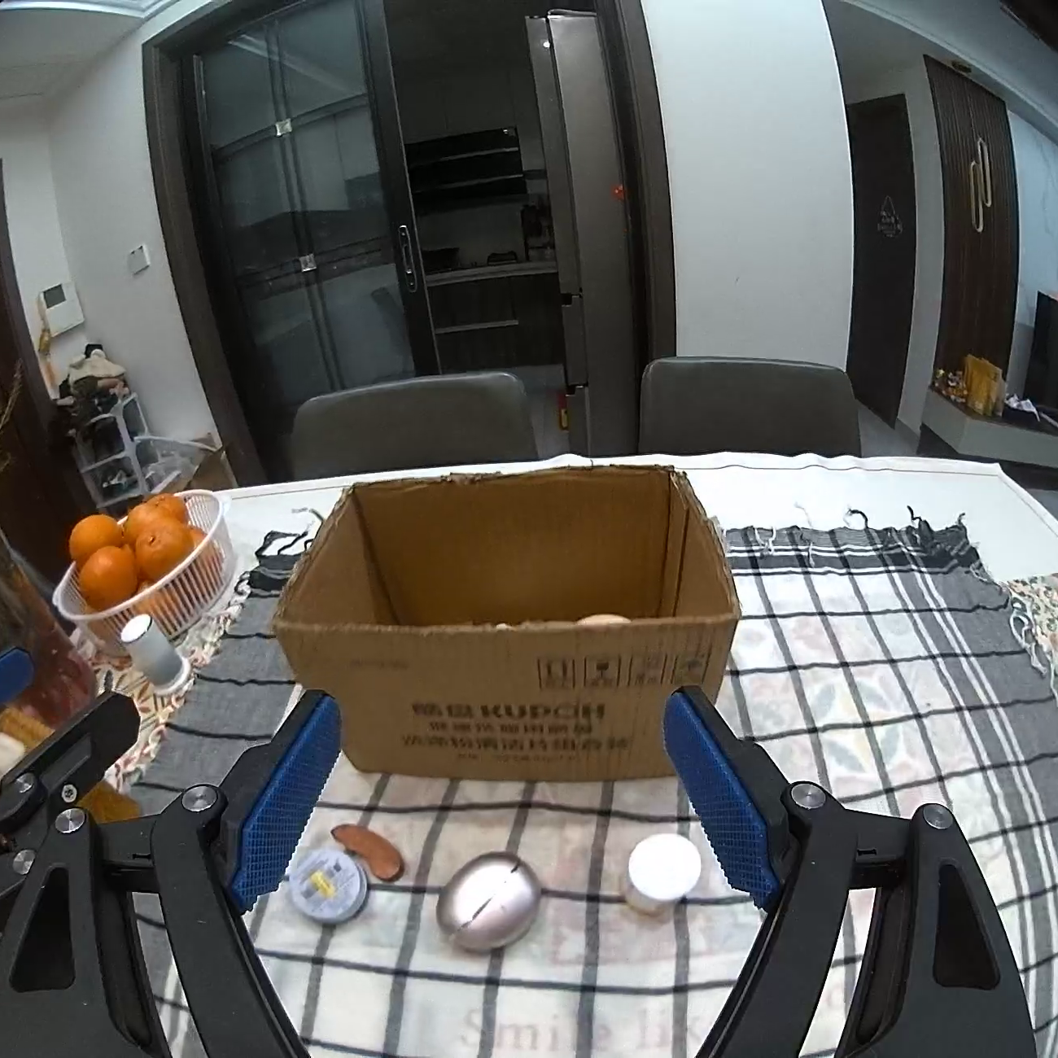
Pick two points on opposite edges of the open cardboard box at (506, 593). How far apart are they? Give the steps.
Physical size ≈ 20.2 cm
Opposite edges: (506, 473), (506, 780)
Size in pixels = 780 − 473 = 307 px
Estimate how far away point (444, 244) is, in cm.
306.7
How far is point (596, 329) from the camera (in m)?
1.51
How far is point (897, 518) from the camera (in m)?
0.47
